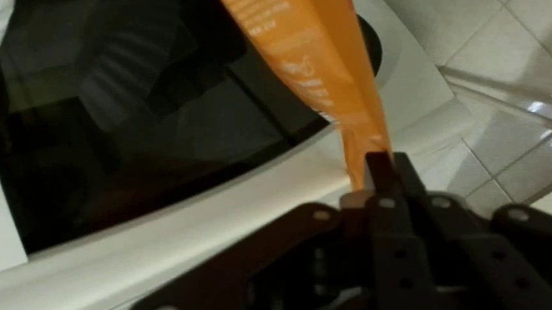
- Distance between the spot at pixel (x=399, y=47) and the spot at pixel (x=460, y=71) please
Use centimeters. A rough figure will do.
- I get 7 centimeters.
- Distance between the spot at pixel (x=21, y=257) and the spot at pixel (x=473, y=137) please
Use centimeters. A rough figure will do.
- I get 37 centimeters.
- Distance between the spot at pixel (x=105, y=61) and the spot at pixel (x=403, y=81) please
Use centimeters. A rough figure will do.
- I get 22 centimeters.
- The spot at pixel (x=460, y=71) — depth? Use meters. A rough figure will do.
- 0.41 meters or so.
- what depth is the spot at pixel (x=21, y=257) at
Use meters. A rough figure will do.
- Somewhere near 0.20 meters.
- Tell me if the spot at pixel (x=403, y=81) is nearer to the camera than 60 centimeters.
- Yes.
